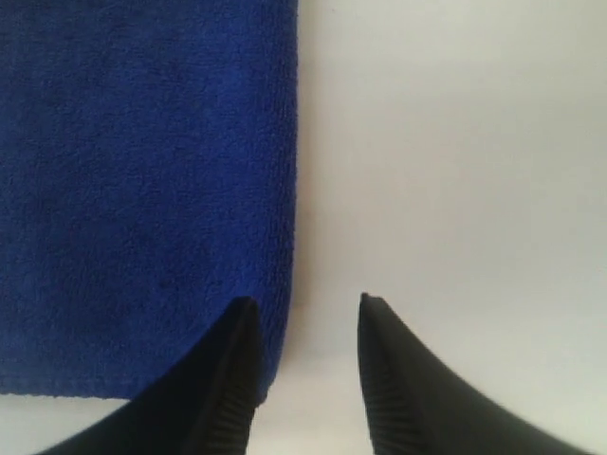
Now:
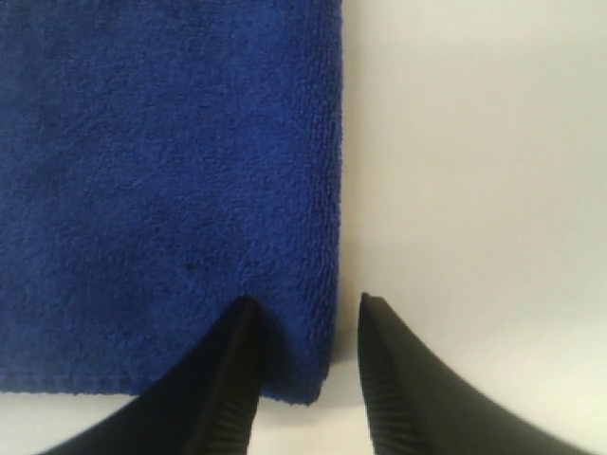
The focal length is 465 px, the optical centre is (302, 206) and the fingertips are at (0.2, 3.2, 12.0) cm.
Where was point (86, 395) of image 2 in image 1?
[65, 397]
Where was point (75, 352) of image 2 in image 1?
[59, 358]
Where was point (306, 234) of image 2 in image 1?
[264, 257]
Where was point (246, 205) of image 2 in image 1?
[213, 232]
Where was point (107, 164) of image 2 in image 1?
[94, 196]
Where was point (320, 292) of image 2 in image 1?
[274, 306]
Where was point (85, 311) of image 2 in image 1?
[70, 323]
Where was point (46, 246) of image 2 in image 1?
[38, 266]
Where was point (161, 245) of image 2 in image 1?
[138, 266]
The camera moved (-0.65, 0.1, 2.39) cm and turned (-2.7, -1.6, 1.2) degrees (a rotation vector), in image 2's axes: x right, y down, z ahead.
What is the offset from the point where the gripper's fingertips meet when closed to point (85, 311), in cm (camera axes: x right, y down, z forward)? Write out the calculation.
Same point in image 1: (70, 323)
Lens distortion: small
With the camera's turn undone = (70, 323) rotated by (2.7, 1.6, -1.2) degrees = (91, 303)
Parallax in y = 303 − 311 = -8 px, too small to triangulate
Depth by eye ≈ 12.0 cm
Right of the camera = (x − centre x) × depth / focal length = (85 − 302) × 12.0 / 465 = -5.6 cm
Down from the camera = (y − centre y) × depth / focal length = (311 − 206) × 12.0 / 465 = 2.7 cm
From the fingertips = (right, down, depth) − fingertips = (-5.6, 2.7, 12.0) − (0.2, 3.2, 12.0) = (-5.8, -0.5, 0.0) cm
Between the fingers? no
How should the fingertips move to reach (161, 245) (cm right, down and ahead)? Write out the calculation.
Same point in image 1: (138, 266)
Lens distortion: small
With the camera's turn undone = (138, 266) rotated by (2.7, 1.6, -1.2) degrees = (154, 247)
Parallax in x = 154 − 161 = -7 px, too small to triangulate
Depth by eye ≈ 12.3 cm
Right of the camera = (x − centre x) × depth / focal length = (161 − 302) × 12.3 / 465 = -3.7 cm
Down from the camera = (y − centre y) × depth / focal length = (245 − 206) × 12.3 / 465 = 1.0 cm
From the fingertips = (right, down, depth) − fingertips = (-3.7, 1.0, 12.3) − (0.2, 3.2, 12.0) = (-3.9, -2.2, 0.3) cm
Between the fingers? no
